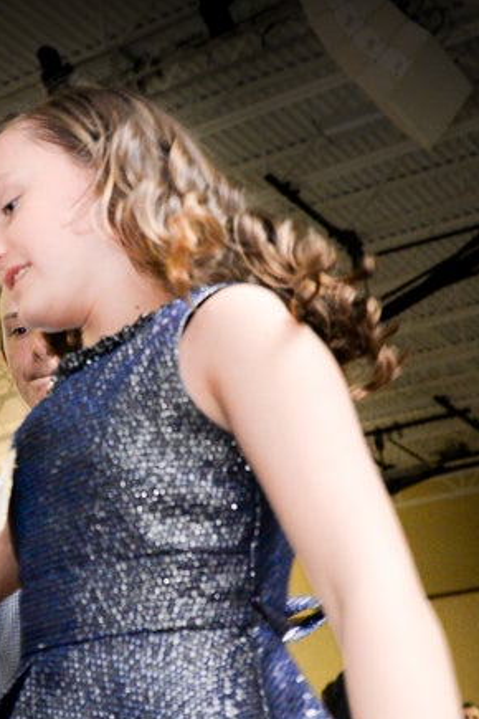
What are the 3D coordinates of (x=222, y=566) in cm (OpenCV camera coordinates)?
(-1, 13, 81)

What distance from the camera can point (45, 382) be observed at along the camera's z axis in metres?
1.36

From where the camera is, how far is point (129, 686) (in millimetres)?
763

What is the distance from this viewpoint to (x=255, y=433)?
2.57ft

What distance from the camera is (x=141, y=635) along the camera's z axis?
0.79m

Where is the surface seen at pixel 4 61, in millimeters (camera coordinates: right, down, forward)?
(-1632, -2050, 9411)

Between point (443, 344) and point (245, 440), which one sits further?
point (443, 344)

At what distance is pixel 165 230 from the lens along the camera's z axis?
1013mm

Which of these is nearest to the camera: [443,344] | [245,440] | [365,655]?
[365,655]

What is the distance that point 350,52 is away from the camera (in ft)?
24.1

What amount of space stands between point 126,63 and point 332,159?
2.23m

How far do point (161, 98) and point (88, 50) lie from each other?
2.51ft

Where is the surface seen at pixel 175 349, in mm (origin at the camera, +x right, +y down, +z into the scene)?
(-41, -6, 861)

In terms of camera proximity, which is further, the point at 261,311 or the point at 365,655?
the point at 261,311

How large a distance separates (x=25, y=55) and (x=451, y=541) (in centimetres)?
1141

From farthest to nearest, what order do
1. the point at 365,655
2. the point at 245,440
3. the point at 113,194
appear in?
the point at 113,194 → the point at 245,440 → the point at 365,655

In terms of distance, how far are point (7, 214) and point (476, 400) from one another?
15713mm

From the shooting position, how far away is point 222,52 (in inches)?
378

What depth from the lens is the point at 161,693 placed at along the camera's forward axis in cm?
75

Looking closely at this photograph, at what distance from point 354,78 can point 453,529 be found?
1233 centimetres

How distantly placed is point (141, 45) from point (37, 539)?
28.9ft

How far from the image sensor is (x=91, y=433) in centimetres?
87

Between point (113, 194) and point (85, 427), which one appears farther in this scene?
point (113, 194)
